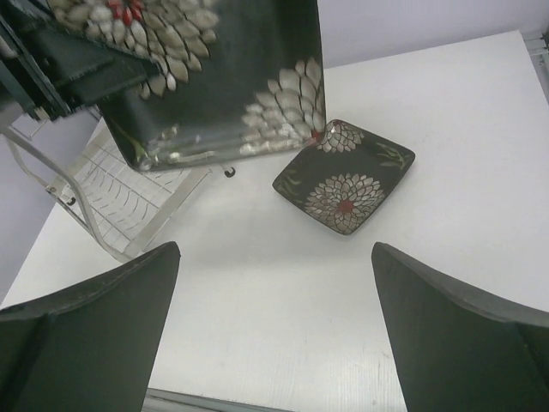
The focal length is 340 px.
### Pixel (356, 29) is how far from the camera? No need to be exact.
about 28 inches

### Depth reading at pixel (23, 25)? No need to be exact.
about 9 inches

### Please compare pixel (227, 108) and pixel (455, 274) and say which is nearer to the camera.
pixel (227, 108)

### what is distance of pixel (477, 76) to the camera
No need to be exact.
about 25 inches

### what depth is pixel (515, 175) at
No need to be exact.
about 20 inches

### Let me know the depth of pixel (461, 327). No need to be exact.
about 3 inches

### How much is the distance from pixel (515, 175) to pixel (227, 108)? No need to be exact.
about 18 inches

